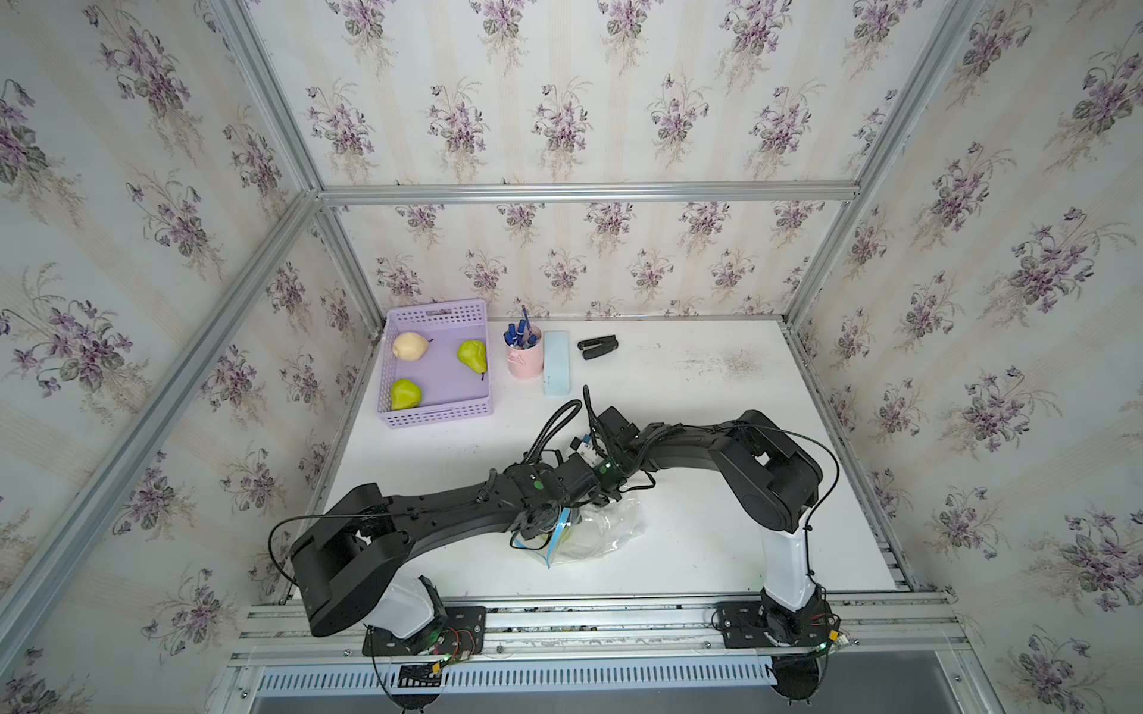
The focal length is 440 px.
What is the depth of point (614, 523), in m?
0.823
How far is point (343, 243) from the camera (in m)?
1.033
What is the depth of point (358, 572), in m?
0.417
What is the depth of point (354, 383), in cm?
114.1
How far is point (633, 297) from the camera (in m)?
1.227
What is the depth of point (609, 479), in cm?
81.6
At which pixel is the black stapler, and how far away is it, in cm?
(598, 345), 113.4 cm
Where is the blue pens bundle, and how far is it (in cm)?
(522, 335), 107.4 cm
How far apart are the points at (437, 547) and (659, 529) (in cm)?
49.0
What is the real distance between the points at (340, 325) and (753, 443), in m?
0.987
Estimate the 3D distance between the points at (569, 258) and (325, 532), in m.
0.851
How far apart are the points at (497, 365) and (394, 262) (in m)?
0.372
